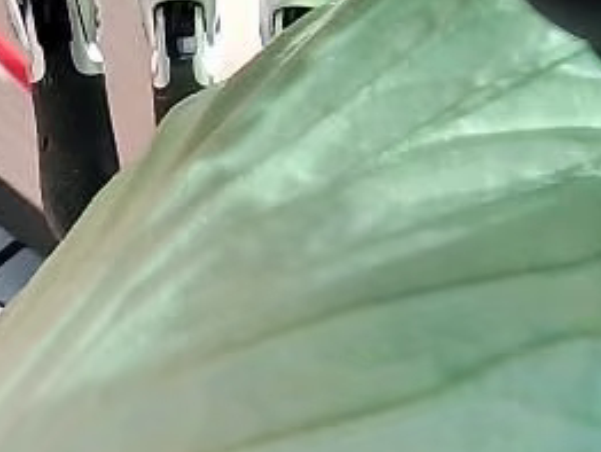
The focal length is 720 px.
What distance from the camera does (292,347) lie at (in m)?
0.096

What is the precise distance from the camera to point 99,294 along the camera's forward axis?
0.096 metres

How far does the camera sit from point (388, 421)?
0.097 m

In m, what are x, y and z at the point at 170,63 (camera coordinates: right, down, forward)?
(-0.030, -0.038, 0.166)

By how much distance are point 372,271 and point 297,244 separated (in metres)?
0.011

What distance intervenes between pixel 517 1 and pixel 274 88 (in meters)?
0.035

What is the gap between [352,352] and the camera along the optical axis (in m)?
0.097

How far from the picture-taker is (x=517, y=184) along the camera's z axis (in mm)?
102

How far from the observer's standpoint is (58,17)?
13.4 cm

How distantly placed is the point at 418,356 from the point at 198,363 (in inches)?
1.16

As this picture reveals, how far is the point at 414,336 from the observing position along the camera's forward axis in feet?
0.325

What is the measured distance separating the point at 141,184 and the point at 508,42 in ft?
0.182

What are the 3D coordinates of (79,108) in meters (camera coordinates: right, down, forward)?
(-0.044, -0.023, 0.141)

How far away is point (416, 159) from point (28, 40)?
3.22 inches

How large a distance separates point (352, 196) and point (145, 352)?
3.5cm

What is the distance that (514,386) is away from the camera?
101mm

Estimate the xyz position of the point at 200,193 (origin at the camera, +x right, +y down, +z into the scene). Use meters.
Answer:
(-0.014, -0.004, 0.100)

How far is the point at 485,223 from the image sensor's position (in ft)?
0.335
